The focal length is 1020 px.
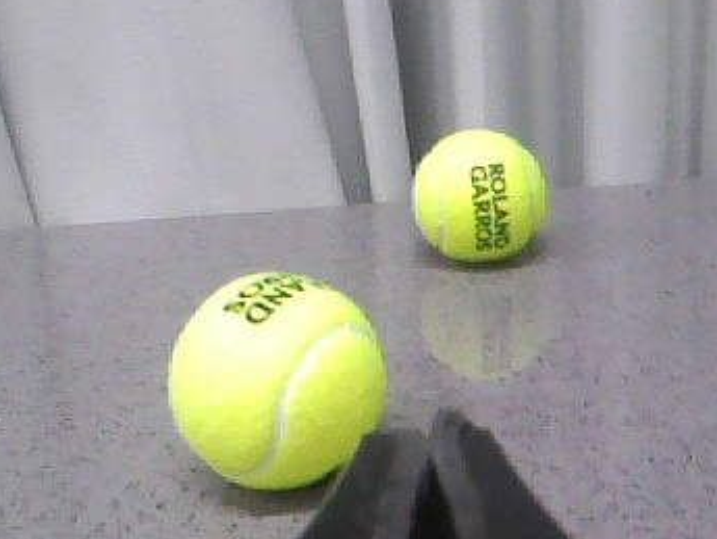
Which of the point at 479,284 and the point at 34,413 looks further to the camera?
the point at 479,284

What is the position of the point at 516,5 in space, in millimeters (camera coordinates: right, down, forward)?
(100, -168, 642)

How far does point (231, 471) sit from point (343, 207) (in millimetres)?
362

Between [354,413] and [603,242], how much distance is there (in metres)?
0.272

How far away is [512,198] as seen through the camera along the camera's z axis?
494mm

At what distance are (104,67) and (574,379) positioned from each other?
0.384 m

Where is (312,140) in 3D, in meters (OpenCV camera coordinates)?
(-0.029, -0.082, 0.651)

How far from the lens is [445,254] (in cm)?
52.1

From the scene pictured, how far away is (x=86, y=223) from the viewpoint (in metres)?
0.676

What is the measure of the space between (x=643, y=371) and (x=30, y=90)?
1.418ft

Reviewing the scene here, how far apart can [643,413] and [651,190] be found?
0.999 feet

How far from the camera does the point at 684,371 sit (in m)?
0.385

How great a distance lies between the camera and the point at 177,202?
0.668m

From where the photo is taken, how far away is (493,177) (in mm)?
493

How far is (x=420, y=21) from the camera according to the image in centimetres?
64.7

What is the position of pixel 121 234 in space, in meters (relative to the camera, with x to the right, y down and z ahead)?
(-0.147, -0.022, 0.649)

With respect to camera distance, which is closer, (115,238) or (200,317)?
(200,317)

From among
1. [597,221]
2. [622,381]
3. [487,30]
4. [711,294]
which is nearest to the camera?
[622,381]

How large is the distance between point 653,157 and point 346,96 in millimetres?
203

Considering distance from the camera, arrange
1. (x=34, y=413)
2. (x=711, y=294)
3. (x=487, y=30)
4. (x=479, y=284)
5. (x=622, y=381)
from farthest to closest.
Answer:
(x=487, y=30) > (x=479, y=284) > (x=711, y=294) > (x=34, y=413) > (x=622, y=381)

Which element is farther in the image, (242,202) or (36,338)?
(242,202)

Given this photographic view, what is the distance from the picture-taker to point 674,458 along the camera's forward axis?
32.5cm

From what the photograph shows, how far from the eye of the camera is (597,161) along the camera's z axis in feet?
2.149
